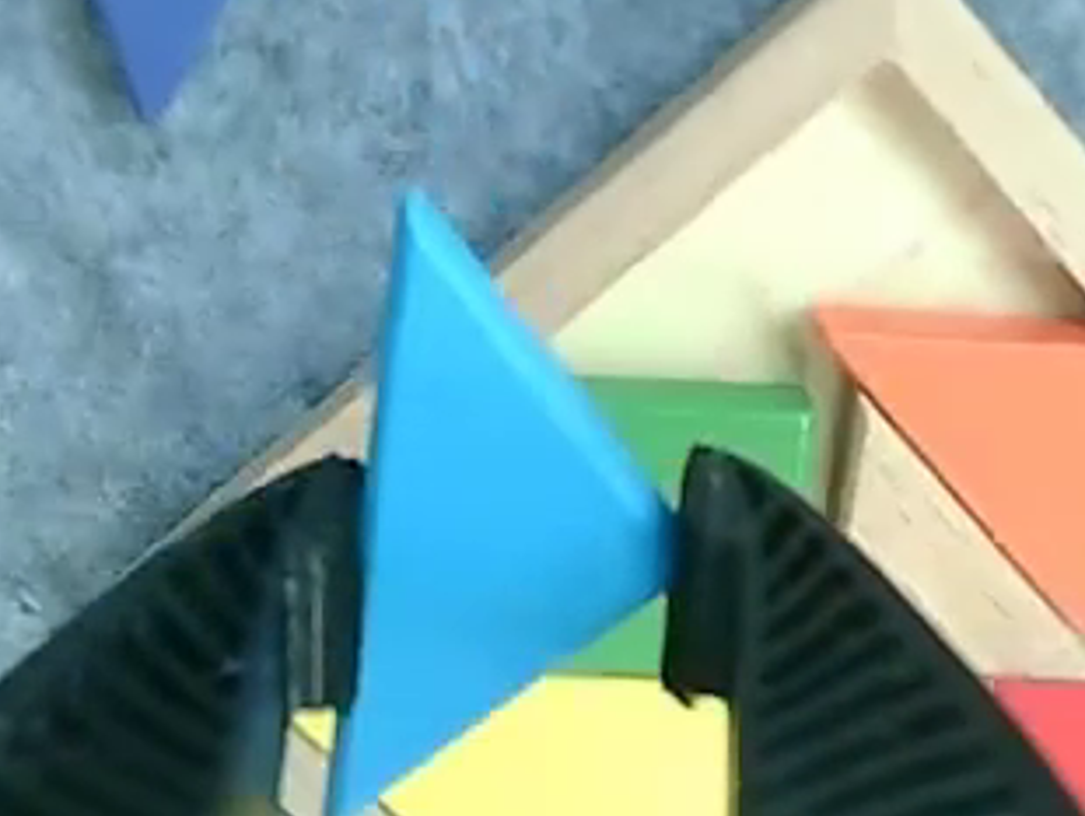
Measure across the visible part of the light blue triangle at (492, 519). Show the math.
Real span ≈ 2.3 cm
Opposite edges: (365, 504), (671, 541)
Span in the image = √((671 - 365)² + (541 - 504)²) = 308 px
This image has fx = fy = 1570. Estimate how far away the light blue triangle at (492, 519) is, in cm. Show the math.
Depth = focal length · real span / span in the image = 1570 · 2.3 / 308 = 11.7 cm
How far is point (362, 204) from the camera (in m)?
0.17
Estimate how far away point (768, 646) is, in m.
0.10
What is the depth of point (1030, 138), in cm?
16.3
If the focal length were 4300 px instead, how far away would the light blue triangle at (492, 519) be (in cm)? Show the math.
Depth = focal length · real span / span in the image = 4300 · 2.3 / 308 = 32.1 cm
